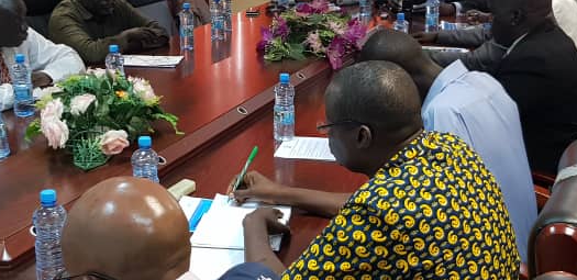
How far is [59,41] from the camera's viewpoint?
3.54 metres

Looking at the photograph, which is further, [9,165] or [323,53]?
[323,53]

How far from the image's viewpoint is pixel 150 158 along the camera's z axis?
203 centimetres

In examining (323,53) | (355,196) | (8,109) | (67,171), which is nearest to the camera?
(355,196)

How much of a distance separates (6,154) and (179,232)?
128 centimetres

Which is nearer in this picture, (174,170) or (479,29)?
(174,170)

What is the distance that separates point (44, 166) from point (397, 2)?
3.00m

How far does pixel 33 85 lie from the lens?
2.97m

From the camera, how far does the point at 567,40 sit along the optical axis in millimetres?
2668

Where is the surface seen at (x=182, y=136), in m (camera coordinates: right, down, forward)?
(-0.32, -0.01, 2.32)

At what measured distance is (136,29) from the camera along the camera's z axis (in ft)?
11.8

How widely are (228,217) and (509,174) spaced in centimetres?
72

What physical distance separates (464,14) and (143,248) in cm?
363

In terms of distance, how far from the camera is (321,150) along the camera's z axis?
2.30 meters

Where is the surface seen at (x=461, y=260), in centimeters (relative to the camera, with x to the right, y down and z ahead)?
(28, 20, 128)

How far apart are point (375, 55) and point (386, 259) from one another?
1.10 m

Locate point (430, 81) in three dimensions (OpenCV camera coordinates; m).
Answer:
(0.42, -0.17, 2.28)

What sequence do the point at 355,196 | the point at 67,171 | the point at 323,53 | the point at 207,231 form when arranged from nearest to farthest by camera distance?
1. the point at 355,196
2. the point at 207,231
3. the point at 67,171
4. the point at 323,53

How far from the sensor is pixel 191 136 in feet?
7.64

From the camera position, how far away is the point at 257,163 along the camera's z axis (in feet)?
7.28

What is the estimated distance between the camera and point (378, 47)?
7.45ft

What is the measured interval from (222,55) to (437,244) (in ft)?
7.48
